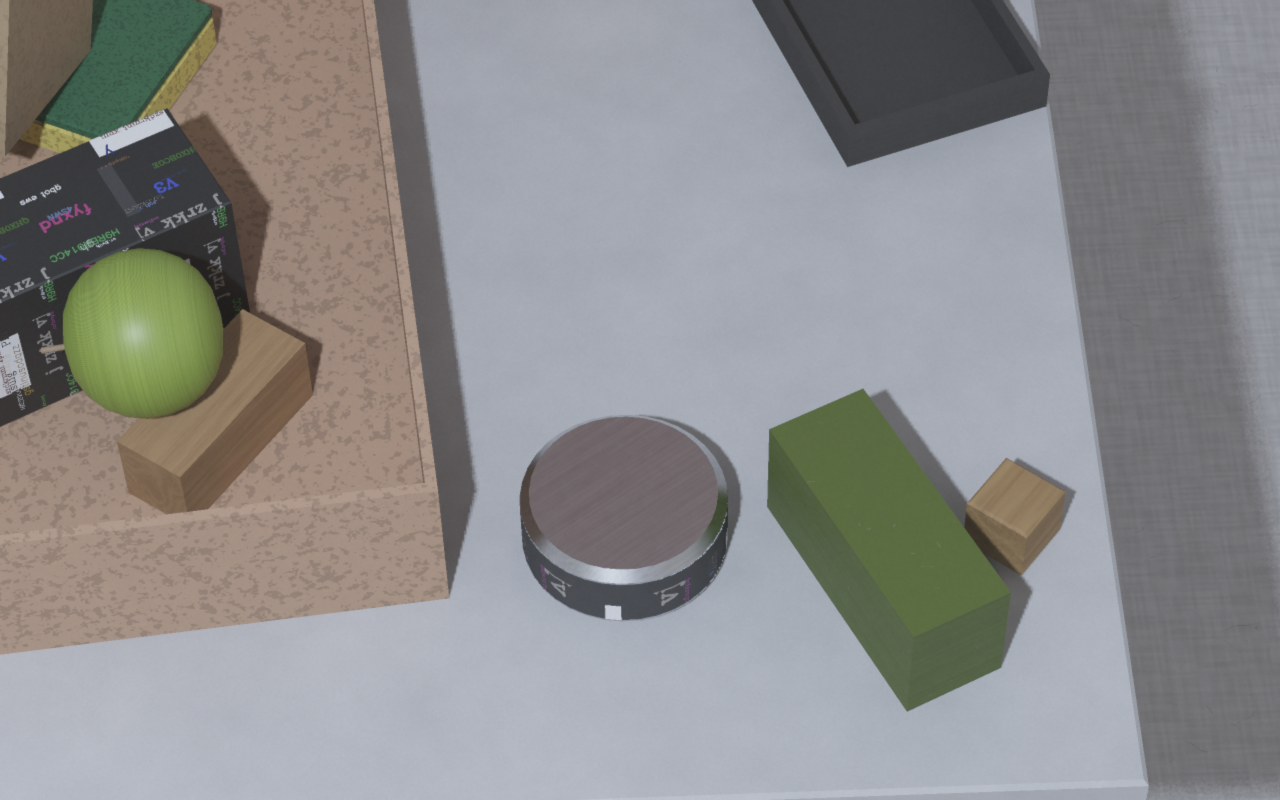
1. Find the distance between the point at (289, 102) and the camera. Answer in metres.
1.54
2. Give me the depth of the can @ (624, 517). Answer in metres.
1.36
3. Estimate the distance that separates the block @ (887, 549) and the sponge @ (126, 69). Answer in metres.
0.44
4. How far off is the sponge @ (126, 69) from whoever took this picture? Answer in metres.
1.52
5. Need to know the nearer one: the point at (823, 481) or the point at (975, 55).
point at (823, 481)
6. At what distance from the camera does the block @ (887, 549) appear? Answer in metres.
1.32
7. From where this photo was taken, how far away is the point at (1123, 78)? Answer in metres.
2.51
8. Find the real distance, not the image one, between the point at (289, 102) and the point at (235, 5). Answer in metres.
0.07
